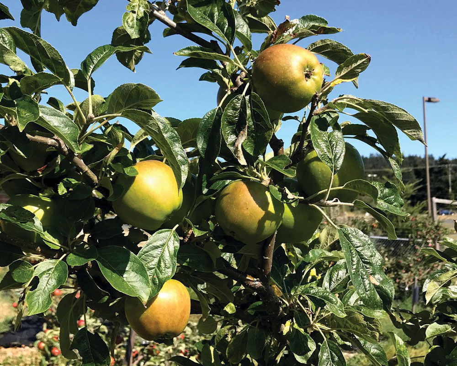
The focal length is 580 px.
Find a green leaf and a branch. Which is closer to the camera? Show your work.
Green leaf: at (365, 268), depth ≈ 63.8 cm
Branch: at (184, 32), depth ≈ 72.8 cm
Comparison: 63.8 < 72.8
Closer: green leaf
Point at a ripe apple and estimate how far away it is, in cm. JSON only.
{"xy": [287, 77], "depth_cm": 61.8}
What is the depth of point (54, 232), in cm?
65.2
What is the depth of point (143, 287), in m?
0.60
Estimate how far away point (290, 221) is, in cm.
69.9
